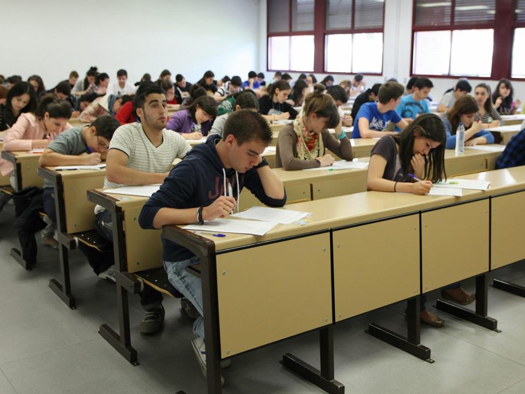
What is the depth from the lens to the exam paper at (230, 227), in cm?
218.2
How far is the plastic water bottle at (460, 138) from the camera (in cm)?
429.7
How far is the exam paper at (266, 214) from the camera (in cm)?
238.9
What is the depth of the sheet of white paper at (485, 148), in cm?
460.2
